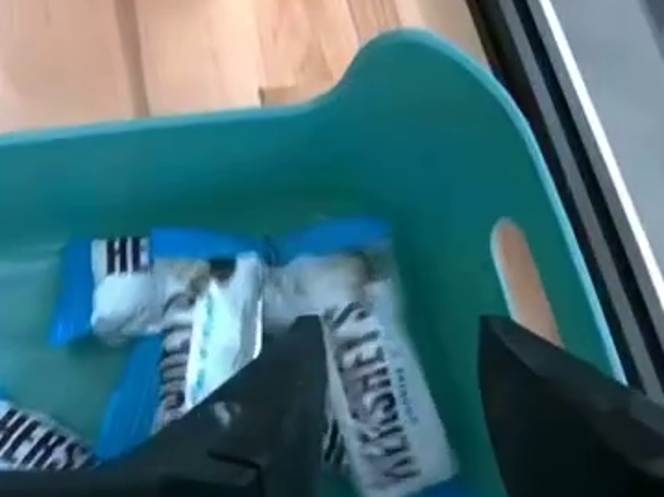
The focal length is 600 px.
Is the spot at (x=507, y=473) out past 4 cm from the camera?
yes
